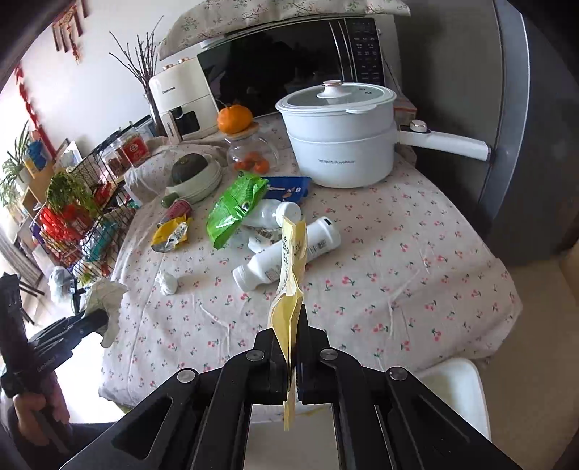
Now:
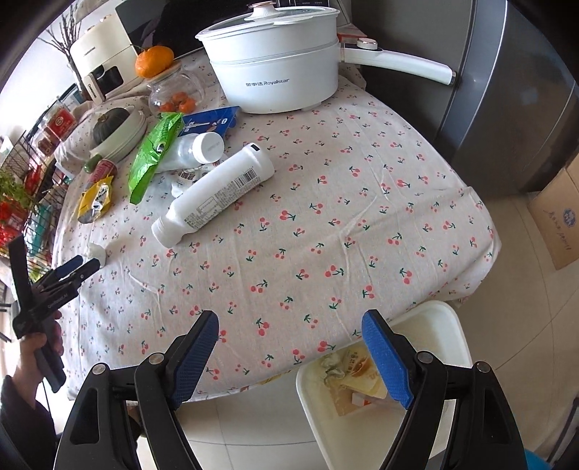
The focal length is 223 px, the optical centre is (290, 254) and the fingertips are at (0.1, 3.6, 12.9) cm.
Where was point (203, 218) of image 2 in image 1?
[279, 273]
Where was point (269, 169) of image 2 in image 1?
[337, 241]
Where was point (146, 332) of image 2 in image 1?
[211, 356]
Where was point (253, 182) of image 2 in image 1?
[323, 250]
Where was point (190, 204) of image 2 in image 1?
[272, 261]
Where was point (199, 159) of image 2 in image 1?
[280, 224]
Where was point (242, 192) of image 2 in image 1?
[313, 257]
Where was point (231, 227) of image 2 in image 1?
[301, 284]
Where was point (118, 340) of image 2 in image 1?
[179, 358]
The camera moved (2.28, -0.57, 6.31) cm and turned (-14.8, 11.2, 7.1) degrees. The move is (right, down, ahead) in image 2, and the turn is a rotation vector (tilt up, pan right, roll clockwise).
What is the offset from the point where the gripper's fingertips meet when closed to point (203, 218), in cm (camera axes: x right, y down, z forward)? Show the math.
Match in image 1: (279, 273)
Lens distortion: too large to triangulate
Estimated depth ≈ 24.2 cm
Right of the camera ≈ -10.1 cm
Down from the camera ≈ -4.2 cm
From the fingertips = (right, down, depth) - fingertips = (-10.1, -4.2, 24.2) - (0.1, 3.6, 12.9) = (-10.2, -7.8, 11.3) cm
If I closed now, would that point be between the fingertips? no
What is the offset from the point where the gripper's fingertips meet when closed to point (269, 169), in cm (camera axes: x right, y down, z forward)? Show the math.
Match in image 1: (337, 241)
Lens distortion: too large to triangulate
Estimated depth ≈ 25.0 cm
Right of the camera ≈ -2.5 cm
Down from the camera ≈ -10.0 cm
From the fingertips = (right, down, depth) - fingertips = (-2.5, -10.0, 25.0) - (0.1, 3.6, 12.9) = (-2.6, -13.6, 12.1) cm
If I closed now, would that point be between the fingertips? no
